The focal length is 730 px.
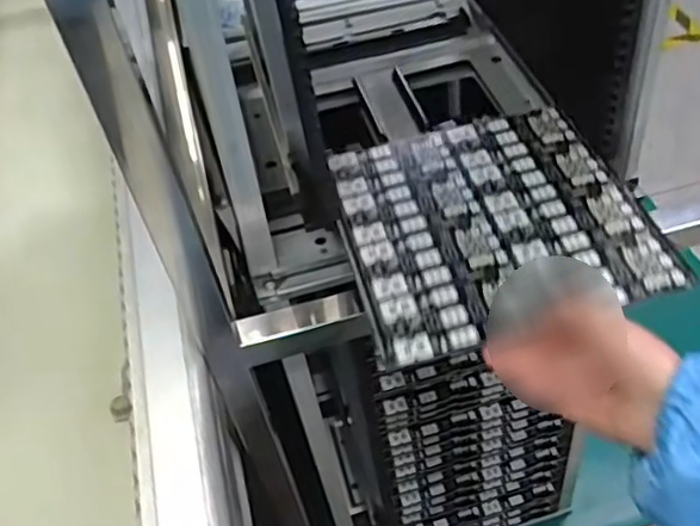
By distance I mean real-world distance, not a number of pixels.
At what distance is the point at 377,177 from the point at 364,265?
10.5 cm

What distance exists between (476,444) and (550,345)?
1.342ft

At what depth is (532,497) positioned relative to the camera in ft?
3.058

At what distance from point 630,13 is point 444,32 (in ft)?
1.083

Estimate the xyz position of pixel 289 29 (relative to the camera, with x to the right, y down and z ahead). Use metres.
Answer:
(-0.033, -0.134, 0.449)

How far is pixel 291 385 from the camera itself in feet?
2.146

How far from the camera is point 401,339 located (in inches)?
18.00

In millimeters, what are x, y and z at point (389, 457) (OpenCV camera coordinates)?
(45, 215, 780)

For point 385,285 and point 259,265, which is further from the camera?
point 259,265

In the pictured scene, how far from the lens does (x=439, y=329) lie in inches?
18.14

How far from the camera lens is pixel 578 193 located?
1.793 feet

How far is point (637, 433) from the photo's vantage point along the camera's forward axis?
0.392 meters

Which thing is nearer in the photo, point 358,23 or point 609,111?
point 609,111

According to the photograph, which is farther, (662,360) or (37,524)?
(37,524)

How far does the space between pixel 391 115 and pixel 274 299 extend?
238 millimetres

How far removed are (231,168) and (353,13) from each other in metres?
0.459

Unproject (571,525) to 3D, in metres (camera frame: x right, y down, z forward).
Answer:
(0.327, 0.386, 1.011)

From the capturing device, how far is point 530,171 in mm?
573

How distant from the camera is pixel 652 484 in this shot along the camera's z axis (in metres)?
0.351

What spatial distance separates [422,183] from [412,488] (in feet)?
1.346

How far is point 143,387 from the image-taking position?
492 millimetres

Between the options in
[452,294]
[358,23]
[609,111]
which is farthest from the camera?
[358,23]

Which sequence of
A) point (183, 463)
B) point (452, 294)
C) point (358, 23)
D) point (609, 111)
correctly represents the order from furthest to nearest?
point (358, 23) > point (609, 111) > point (452, 294) > point (183, 463)
